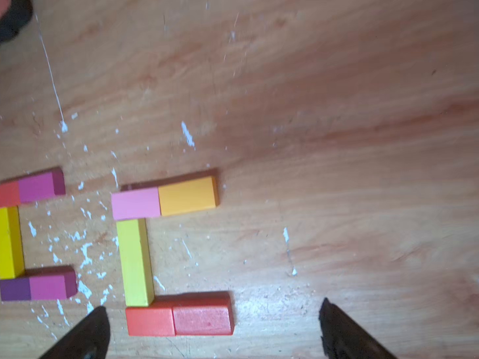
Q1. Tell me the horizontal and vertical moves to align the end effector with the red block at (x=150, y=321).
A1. 0.072 m to the left / 0.136 m down.

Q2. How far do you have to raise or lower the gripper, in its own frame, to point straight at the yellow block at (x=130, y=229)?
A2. 0.058 m down.

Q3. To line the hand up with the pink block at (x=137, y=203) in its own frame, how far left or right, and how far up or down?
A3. 0.088 m to the left / 0.031 m down.

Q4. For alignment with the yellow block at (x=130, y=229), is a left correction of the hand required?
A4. Yes.

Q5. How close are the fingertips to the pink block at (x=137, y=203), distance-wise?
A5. 0.176 m.

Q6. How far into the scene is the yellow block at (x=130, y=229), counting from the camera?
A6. 0.249 m.

